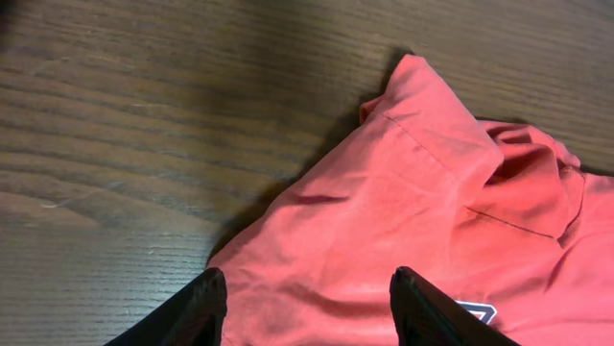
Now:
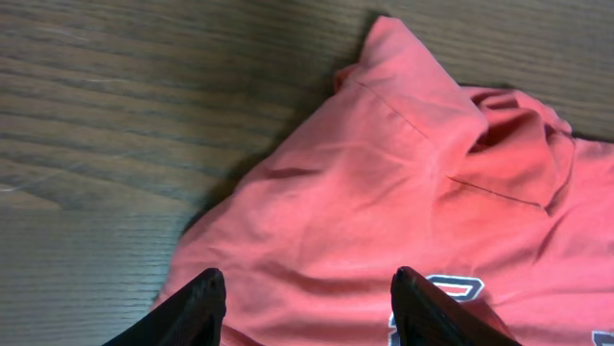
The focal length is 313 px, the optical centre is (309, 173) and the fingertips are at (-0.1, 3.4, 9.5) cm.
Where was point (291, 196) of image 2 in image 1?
[317, 221]
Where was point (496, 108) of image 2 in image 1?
[511, 142]
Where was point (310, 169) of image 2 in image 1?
[337, 196]
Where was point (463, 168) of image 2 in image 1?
[480, 199]
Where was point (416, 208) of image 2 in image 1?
[435, 236]
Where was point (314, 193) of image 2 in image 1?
[339, 219]
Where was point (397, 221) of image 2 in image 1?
[416, 248]
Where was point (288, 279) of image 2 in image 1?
[310, 300]
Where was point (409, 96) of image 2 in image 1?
[433, 130]
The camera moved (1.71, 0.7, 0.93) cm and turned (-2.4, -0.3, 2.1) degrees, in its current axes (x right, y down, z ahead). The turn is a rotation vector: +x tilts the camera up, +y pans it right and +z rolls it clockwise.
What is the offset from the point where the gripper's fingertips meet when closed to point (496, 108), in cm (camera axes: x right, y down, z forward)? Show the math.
Same point in image 1: (511, 142)
Lens distortion: small
Without the rotation = (511, 142) rotated by (2.4, 0.3, -2.1) degrees = (513, 121)
Parallax in x = 513 − 496 = 17 px
Pixels from centre = 513 − 309 = 204 px
Depth = (focal length × move right − pixels from centre × move ahead) ÷ parallax = (313 × 1.71 − 204 × 0.93) ÷ 17 = (535.23 − 189.72) ÷ 17 = 345.51 ÷ 17 = 20.3 cm
Right of the camera ≈ 12.3 cm
Down from the camera ≈ -4.3 cm
From the fingertips = (right, down, depth) − fingertips = (12.3, -4.3, 20.3) − (-0.1, 3.4, 9.5) = (12.4, -7.7, 10.8) cm
Would the fingertips close on that exact spot? no
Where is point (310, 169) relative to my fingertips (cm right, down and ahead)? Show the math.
Same point in image 1: (337, 196)
Lens distortion: small
Without the rotation = (337, 196) rotated by (2.4, 0.3, -2.1) degrees = (339, 182)
Parallax in x = 339 − 310 = 29 px
Pixels from centre = 339 − 309 = 30 px
Depth = (focal length × move right − pixels from centre × move ahead) ÷ parallax = (313 × 1.71 − 30 × 0.93) ÷ 29 = (535.23 − 27.9) ÷ 29 = 507.33 ÷ 29 = 17.5 cm
Right of the camera = (x − centre x) × depth ÷ focal length = (310 − 309) × 17.5 ÷ 313 = 0.1 cm
Down from the camera = (y − centre y) × depth ÷ focal length = (169 − 173) × 17.5 ÷ 313 = -0.2 cm
From the fingertips = (right, down, depth) − fingertips = (0.1, -0.2, 17.5) − (-0.1, 3.4, 9.5) = (0.2, -3.6, 8.0) cm
Would the fingertips close on that exact spot? no
